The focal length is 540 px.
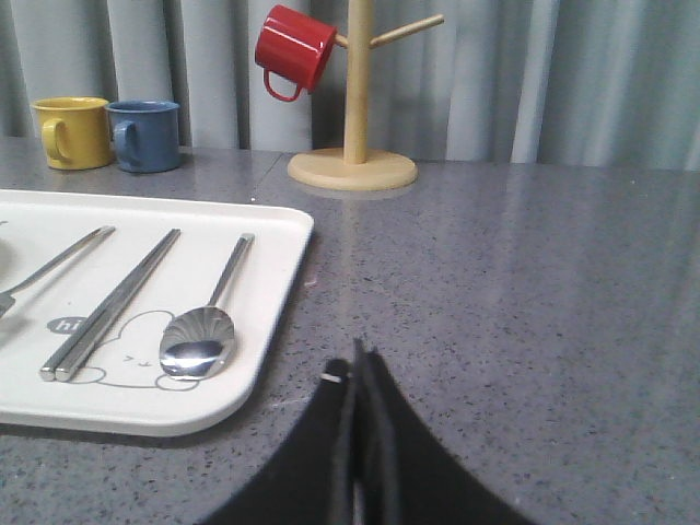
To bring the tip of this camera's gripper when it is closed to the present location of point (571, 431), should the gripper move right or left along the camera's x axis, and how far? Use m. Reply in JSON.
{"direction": "right", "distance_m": 0.097}

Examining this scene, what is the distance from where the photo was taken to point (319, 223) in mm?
467

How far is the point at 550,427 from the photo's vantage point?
0.244 metres

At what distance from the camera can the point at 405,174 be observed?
590 mm

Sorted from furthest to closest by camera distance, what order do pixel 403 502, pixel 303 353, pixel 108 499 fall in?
pixel 303 353
pixel 108 499
pixel 403 502

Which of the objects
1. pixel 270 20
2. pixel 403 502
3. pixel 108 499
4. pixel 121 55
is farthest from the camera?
pixel 121 55

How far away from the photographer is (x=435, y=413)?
0.249 meters

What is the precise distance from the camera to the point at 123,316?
1.032ft

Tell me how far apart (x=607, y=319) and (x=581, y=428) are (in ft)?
0.367

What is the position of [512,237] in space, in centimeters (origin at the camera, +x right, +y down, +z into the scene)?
(13.9, -1.0, 45.4)

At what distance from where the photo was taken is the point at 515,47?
0.650 meters

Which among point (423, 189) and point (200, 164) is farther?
point (200, 164)

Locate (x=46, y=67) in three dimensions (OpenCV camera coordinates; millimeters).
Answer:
(-379, -230, 685)

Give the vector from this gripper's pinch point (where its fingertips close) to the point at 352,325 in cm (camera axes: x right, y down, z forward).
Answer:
(0.1, 1.3, 20.0)

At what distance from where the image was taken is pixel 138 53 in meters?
0.669

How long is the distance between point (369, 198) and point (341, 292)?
8.04 inches

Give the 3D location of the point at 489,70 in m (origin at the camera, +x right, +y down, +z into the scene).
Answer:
(0.172, -0.215, 0.651)

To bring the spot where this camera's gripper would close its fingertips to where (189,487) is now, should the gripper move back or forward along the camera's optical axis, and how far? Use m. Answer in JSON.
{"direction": "forward", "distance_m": 0.090}

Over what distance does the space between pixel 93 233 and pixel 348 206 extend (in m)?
0.220

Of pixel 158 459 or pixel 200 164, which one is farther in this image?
pixel 200 164

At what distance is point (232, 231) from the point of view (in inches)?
17.26

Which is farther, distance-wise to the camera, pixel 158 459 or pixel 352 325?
pixel 352 325

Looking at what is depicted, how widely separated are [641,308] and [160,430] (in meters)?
0.297

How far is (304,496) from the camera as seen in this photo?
67mm

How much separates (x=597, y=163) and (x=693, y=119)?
0.385ft

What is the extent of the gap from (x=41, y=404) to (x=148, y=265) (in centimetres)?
13.7

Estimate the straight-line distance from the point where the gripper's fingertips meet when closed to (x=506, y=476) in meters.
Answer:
0.132
